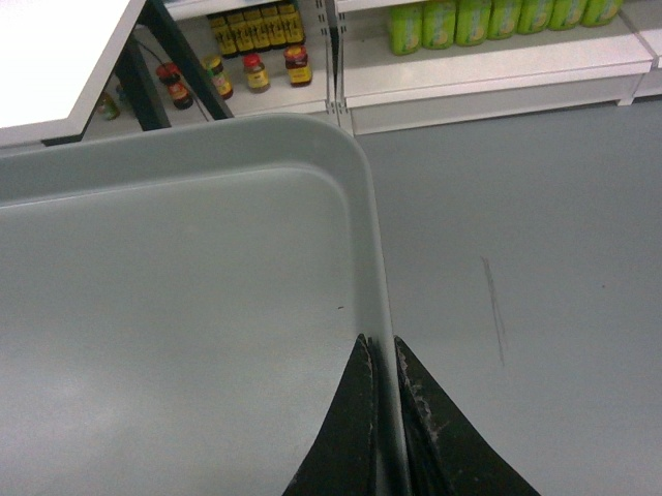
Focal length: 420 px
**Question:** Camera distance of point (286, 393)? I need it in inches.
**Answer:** 4.1 in

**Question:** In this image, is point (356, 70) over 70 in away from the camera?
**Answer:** No

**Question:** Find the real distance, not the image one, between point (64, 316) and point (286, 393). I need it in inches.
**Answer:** 3.0 in

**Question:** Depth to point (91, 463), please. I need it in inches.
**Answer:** 3.9 in

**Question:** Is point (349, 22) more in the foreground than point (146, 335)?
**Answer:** No

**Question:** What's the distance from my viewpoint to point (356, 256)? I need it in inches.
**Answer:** 5.0 in

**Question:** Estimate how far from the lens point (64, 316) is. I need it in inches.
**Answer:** 4.9 in

